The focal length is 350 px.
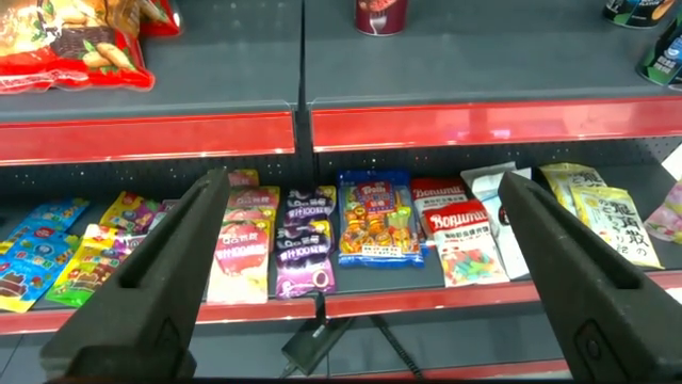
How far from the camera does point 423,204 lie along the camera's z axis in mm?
705

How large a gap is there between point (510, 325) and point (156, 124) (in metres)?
0.96

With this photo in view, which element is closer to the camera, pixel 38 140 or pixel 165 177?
pixel 38 140

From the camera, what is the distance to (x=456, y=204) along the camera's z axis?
679 mm

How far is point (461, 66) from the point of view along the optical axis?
356mm

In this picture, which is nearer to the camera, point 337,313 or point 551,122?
point 551,122

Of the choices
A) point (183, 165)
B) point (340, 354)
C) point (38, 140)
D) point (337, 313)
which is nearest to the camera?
point (38, 140)

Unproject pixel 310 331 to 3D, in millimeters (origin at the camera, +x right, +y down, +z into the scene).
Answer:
(-78, 336, 894)

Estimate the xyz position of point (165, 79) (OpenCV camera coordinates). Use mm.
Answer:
(-177, -123, 348)

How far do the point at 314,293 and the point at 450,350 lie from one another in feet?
1.64

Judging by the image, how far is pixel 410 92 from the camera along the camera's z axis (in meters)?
0.32

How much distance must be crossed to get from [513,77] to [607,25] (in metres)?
0.21

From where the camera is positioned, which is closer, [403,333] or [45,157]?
[45,157]

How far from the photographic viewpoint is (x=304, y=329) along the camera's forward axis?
90.1 centimetres

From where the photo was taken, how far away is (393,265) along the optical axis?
62.5cm

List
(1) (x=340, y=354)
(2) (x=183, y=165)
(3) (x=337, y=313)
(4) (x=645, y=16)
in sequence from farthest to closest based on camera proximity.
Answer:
(1) (x=340, y=354)
(2) (x=183, y=165)
(3) (x=337, y=313)
(4) (x=645, y=16)

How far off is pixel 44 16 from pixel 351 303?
0.54 meters

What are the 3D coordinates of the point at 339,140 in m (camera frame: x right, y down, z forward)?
(-0.001, -0.056, 0.322)

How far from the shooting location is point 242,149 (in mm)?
321

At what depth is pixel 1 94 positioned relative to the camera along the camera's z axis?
1.104 ft

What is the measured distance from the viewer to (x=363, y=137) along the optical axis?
1.061 ft

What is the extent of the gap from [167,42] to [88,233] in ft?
1.61

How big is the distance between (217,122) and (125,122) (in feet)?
0.28
